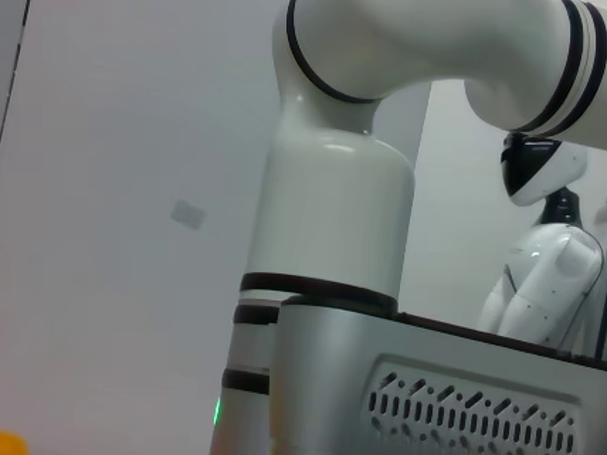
Is point (73, 282) nearer the camera than point (529, 218), or is it the reverse?
=> point (73, 282)
Distance of point (505, 206) from the lens? Answer in meters. Round it.
=> 2.53 m
how far past point (202, 210) is point (529, 319), depth-wise
Answer in meters. Round it.
=> 1.05 m
Estimate the camera's range to point (202, 27). Answer in meters. Round it.
=> 0.83 m
Depth of point (70, 221) from the viewer? Answer in meters. Round it.
=> 0.82 m
Checking: how far is point (202, 210) from point (529, 319)? Answer in meters. Round it.
=> 1.21 m
Straight-line distance, point (73, 282) to point (202, 27)? Answer in meters. Round it.
=> 0.27 m
